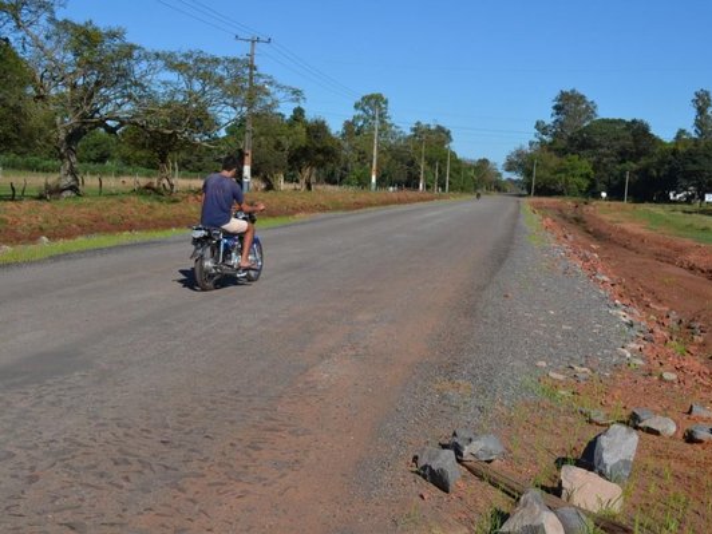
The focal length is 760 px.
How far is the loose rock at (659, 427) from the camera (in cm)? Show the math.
Opposite edges: (638, 423), (676, 432)
Physical size ≈ 29.5 cm
Size in pixels = √((676 - 638)² + (432 - 423)²) = 39 px
Depth = focal length · physical size / size in pixels = 760 · 29.5 / 39 = 574.9 cm
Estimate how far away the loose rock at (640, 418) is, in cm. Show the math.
Opposite edges: (628, 415), (654, 415)
Physical size ≈ 20.3 cm
Size in pixels = 654 - 628 = 26 px
Depth = focal length · physical size / size in pixels = 760 · 20.3 / 26 = 593.4 cm
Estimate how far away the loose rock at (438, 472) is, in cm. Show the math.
Opposite edges: (444, 448), (444, 492)
Physical size ≈ 25.9 cm
Size in pixels = 492 - 448 = 44 px
Depth = focal length · physical size / size in pixels = 760 · 25.9 / 44 = 447.4 cm
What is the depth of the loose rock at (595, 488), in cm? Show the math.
Opposite edges: (559, 480), (622, 503)
Physical size ≈ 37.9 cm
Size in pixels = √((622 - 559)² + (503 - 480)²) = 67 px
Depth = focal length · physical size / size in pixels = 760 · 37.9 / 67 = 429.9 cm
